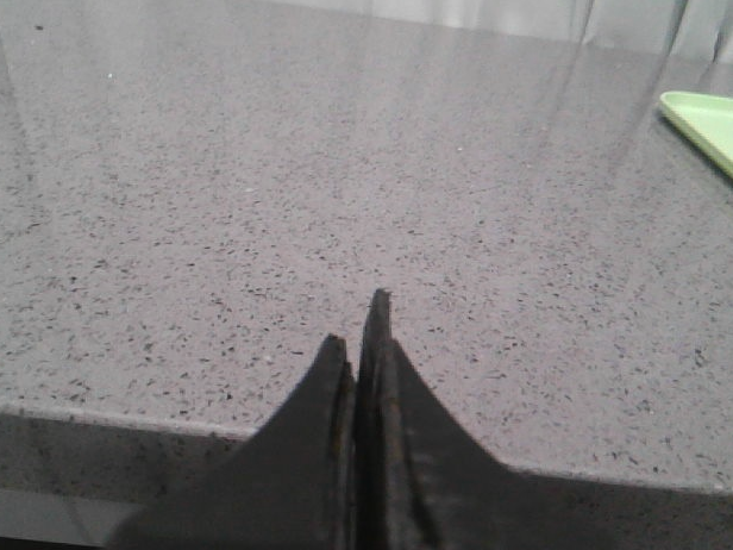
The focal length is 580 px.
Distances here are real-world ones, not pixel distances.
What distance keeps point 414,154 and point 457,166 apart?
28 mm

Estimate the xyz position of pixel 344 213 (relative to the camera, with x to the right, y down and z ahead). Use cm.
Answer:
(-1.1, -3.0, 28.7)

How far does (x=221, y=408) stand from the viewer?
7.04 inches

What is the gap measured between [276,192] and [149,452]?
155 mm

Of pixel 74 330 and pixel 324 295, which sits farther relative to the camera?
pixel 324 295

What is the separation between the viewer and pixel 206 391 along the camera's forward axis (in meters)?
0.184

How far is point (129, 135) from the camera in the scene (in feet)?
1.095

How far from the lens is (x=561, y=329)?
0.230 meters

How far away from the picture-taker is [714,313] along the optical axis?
0.827 feet

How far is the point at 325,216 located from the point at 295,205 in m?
0.017

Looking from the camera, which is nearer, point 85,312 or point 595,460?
point 595,460

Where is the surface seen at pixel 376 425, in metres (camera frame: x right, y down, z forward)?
(0.002, 0.024, 0.097)

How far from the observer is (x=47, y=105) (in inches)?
14.02

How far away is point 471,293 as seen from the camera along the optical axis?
0.243 metres

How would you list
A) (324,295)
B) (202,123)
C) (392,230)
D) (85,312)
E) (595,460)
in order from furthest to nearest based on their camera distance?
1. (202,123)
2. (392,230)
3. (324,295)
4. (85,312)
5. (595,460)

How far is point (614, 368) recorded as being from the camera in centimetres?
21.5

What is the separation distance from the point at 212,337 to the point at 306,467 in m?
0.140

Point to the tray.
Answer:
(713, 126)
